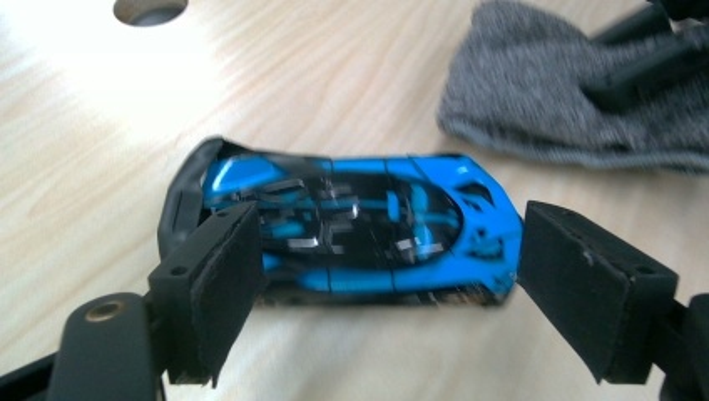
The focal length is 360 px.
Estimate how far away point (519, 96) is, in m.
0.183
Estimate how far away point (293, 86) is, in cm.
22.2
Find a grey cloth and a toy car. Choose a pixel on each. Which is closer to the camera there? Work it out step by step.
Grey cloth: at (515, 107), depth ≈ 18.2 cm
Toy car: at (392, 229), depth ≈ 14.8 cm
Comparison: 14.8 < 18.2
Closer: toy car
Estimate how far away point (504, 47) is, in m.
0.194
